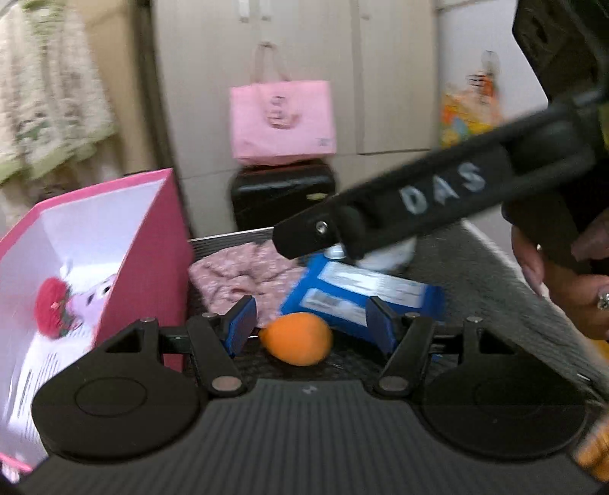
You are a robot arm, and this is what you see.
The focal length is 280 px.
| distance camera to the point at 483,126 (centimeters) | 63.2 |
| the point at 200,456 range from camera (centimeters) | 3.4 |
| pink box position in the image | 152,244 |
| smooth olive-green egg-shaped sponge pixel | Smooth olive-green egg-shaped sponge not found. |
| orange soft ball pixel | 299,338 |
